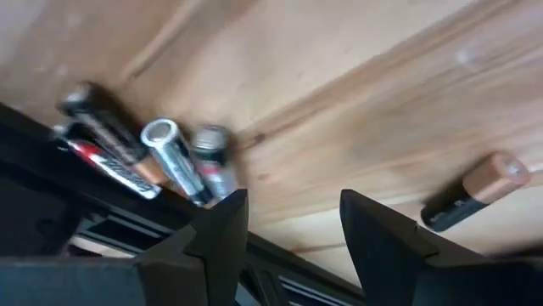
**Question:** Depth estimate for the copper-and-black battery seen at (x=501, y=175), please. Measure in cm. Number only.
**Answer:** 10.7

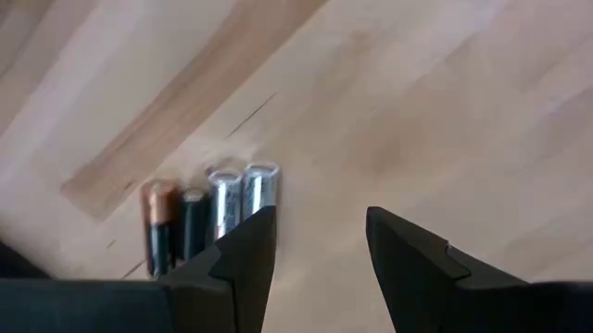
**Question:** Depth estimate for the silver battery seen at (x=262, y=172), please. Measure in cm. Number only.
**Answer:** 12.9

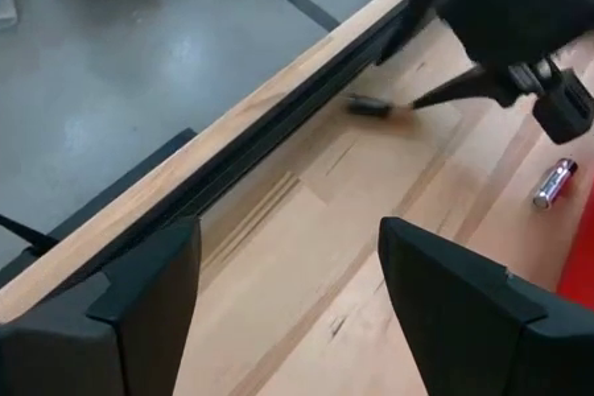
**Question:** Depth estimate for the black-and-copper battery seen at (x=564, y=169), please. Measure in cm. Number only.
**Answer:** 31.9

